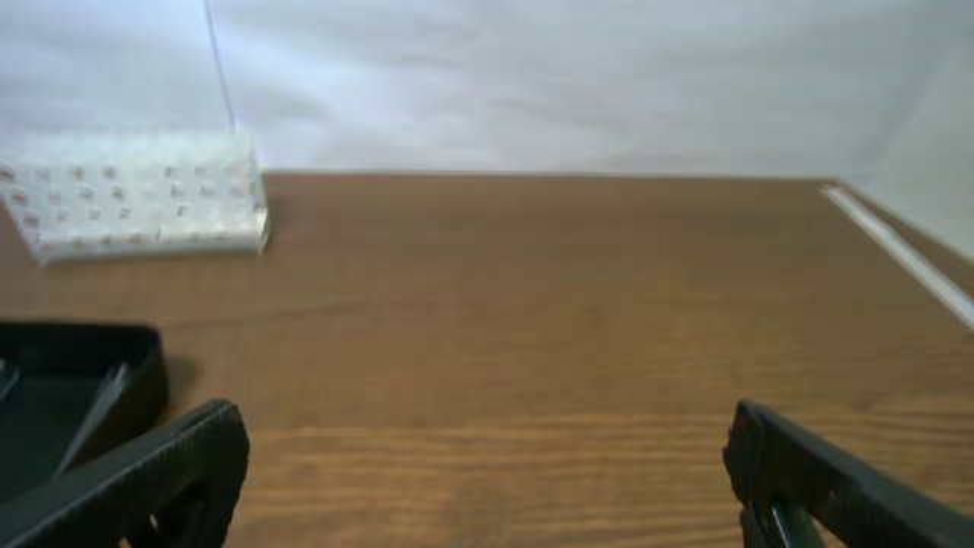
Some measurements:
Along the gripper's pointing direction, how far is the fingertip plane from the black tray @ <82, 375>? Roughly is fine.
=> 14 centimeters.
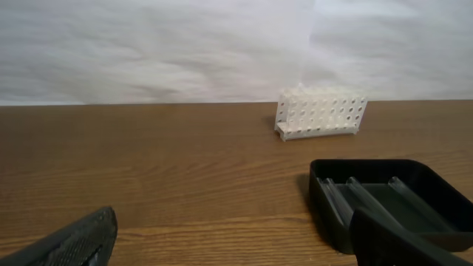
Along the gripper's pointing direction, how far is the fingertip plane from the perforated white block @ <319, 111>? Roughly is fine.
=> 38 centimeters.
